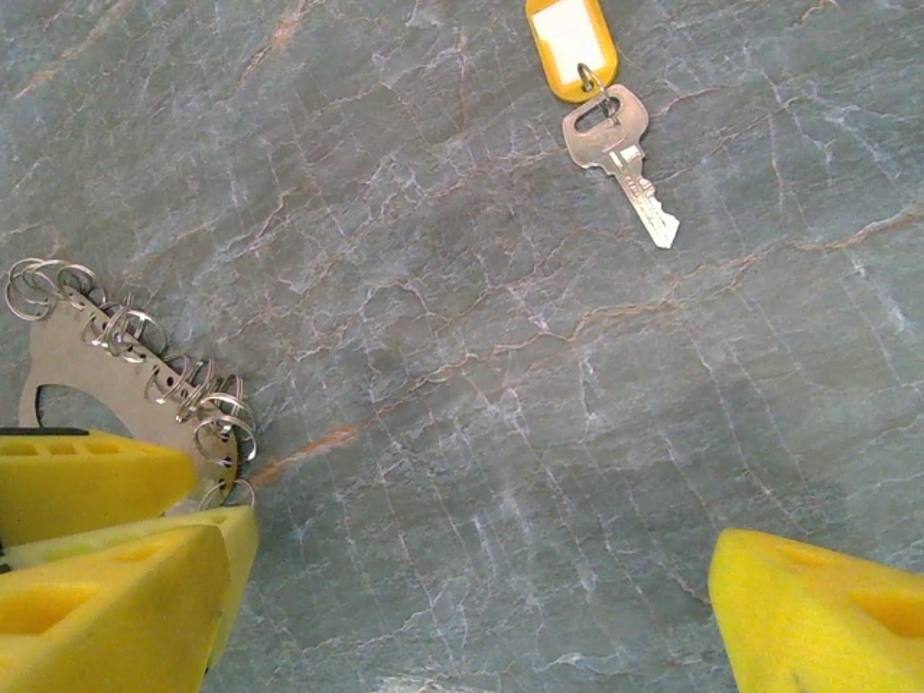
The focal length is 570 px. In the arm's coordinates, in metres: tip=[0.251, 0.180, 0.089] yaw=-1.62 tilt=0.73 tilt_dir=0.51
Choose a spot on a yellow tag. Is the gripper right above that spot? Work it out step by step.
Yellow tag: at (572, 36)
Where the gripper would land: (581, 500)
Gap right in the picture ≈ 0.002 m
Gap up in the picture ≈ 0.142 m
Picture right, in the arm's axes = (cos(yaw), sin(yaw)) = (cos(-1.62), sin(-1.62)) = (-0.049, -0.999)
Picture up, in the arm's axes = (-sin(yaw), cos(yaw)) = (0.999, -0.049)
Move = gap right × picture right + gap up × picture up = 0.002 × (-0.049, -0.999) + 0.142 × (0.999, -0.049) = (0.142, -0.009) m
Goal = tip + move = (0.251, 0.180) + (0.142, -0.009) = (0.393, 0.171) m
Length of the move = √(0.142² + (-0.009)²) = 0.142 m
Lined up (within 0.02 m)? 0.142 ≥ 0.02, so no
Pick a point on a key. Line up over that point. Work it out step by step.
Key: at (608, 145)
Where the gripper would land: (581, 500)
Gap right in the picture ≈ 0.011 m
Gap up in the picture ≈ 0.105 m
Picture right, in the arm's axes = (cos(yaw), sin(yaw)) = (cos(-1.62), sin(-1.62)) = (-0.049, -0.999)
Picture up, in the arm's axes = (-sin(yaw), cos(yaw)) = (0.999, -0.049)
Move = gap right × picture right + gap up × picture up = 0.011 × (-0.049, -0.999) + 0.105 × (0.999, -0.049) = (0.104, -0.016) m
Goal = tip + move = (0.251, 0.180) + (0.104, -0.016) = (0.355, 0.164) m
Length of the move = √(0.104² + (-0.016)²) = 0.105 m
Lined up before the move (within 0.02 m)? 0.105 ≥ 0.02, so no
